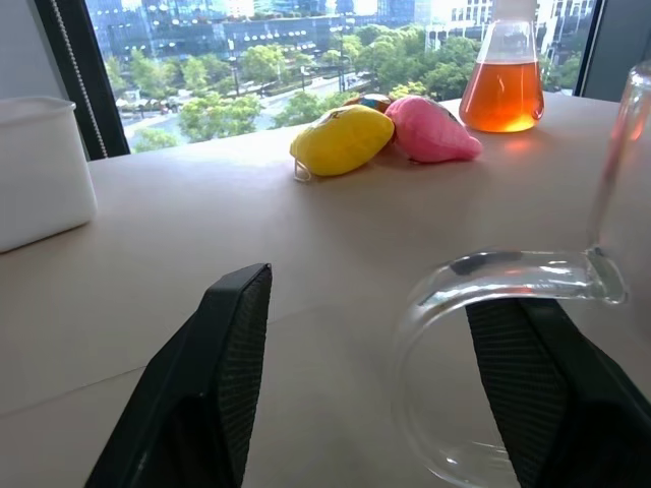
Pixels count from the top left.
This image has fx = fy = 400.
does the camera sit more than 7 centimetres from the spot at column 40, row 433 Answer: Yep.
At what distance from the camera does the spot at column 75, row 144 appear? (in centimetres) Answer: 28.5 centimetres.
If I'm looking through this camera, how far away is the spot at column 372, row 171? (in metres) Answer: 0.386 metres.
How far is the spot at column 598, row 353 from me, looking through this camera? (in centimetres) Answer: 6.5 centimetres.
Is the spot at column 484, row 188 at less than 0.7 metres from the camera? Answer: Yep.
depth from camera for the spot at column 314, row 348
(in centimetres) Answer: 16.7 centimetres.
